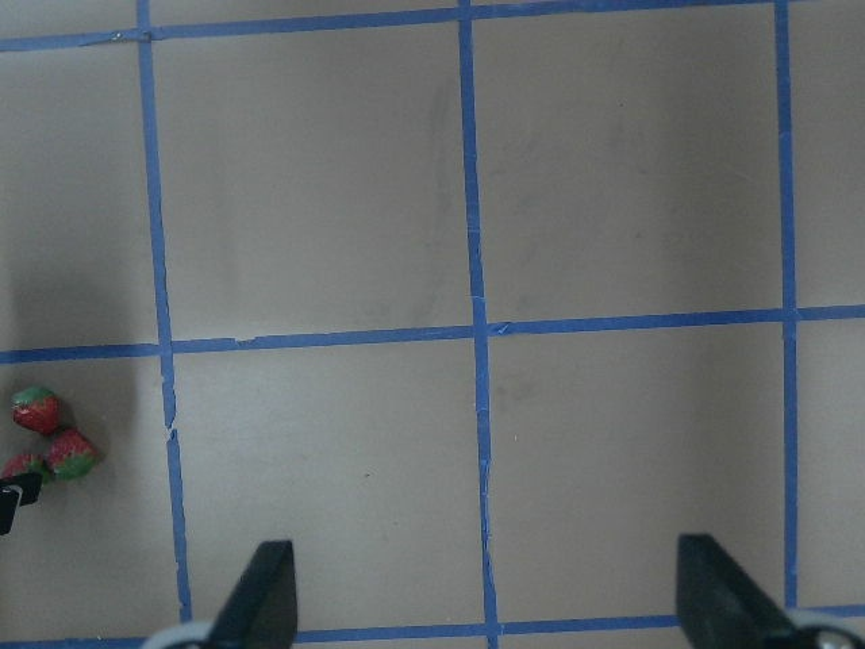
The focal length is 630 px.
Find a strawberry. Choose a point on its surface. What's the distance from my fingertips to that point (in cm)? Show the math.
Where the fingertips would meet: pixel (482, 552), depth: about 16.0 cm
Strawberry: pixel (34, 404), depth: about 46.4 cm
Forward = object depth - fingertip depth = 46.4 - 16.0 = 30.4 cm
Right of the fingertips: about -30.9 cm
Down from the fingertips: about 0.0 cm
Distance = sqrt(forward^2 + right^2 + down^2) = sqrt(30.4^2 + (-30.9)^2 + 0.0^2) = 43.3 cm
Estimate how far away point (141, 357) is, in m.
0.486
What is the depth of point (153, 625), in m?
0.500
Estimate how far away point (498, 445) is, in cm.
48.9
